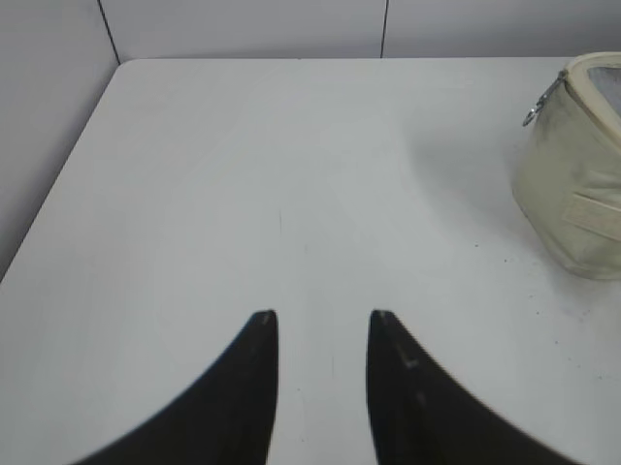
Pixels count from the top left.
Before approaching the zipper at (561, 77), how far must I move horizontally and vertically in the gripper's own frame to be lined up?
20.5 cm to the right, 3.9 cm up
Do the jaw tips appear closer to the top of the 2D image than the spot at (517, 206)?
No
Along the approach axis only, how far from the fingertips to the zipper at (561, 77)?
Around 32.0 cm
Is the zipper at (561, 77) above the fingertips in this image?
Yes
